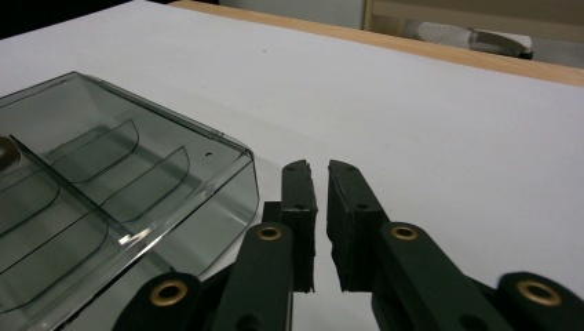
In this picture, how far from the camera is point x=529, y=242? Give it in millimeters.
158 millimeters from the camera.
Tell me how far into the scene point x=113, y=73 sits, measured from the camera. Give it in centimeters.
Somewhere near 33 centimeters.
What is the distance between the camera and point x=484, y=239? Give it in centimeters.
Somewhere near 16 centimeters.
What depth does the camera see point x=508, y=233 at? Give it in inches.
It's 6 inches away.
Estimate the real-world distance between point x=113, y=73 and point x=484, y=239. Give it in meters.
About 0.38 meters apart.
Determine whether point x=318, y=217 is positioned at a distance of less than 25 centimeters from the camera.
yes
